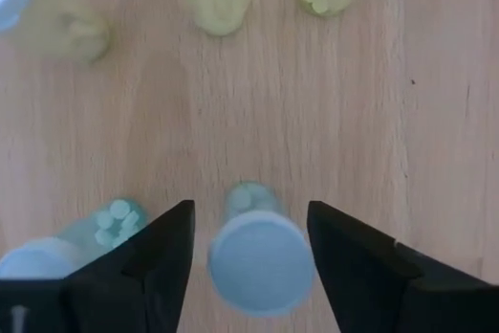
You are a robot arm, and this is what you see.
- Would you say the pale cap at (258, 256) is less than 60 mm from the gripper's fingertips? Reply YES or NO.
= YES
